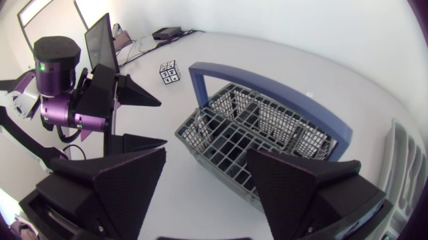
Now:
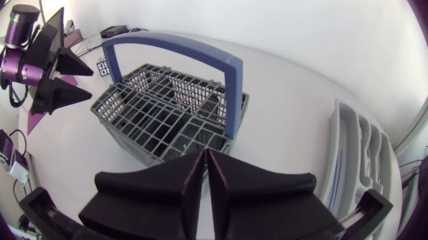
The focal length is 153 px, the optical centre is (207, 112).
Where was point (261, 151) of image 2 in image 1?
hidden
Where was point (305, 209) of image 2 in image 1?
on the gripper
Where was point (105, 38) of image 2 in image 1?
[158, 40]
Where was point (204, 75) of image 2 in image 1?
hidden
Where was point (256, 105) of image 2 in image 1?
hidden
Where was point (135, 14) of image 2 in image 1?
[188, 15]
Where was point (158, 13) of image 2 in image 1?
[214, 14]
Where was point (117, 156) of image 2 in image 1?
[197, 174]
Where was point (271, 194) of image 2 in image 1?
on the gripper
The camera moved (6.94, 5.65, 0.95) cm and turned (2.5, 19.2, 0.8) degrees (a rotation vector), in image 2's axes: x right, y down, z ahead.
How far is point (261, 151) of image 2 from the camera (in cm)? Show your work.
In image 1: hidden, so can't triangulate
Depth ≈ 28.4 cm
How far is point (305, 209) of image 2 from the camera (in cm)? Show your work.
In image 1: it moves with the camera, so can't triangulate
Depth ≈ 3.2 cm
